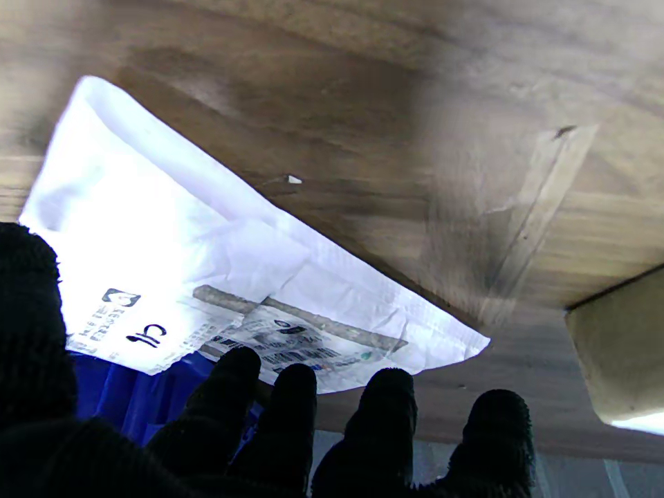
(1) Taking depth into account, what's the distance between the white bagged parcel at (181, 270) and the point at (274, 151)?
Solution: around 48 millimetres
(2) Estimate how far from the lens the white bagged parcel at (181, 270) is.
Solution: around 115 millimetres
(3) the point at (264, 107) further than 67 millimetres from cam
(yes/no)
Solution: yes
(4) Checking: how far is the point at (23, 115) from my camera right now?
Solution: around 92 millimetres
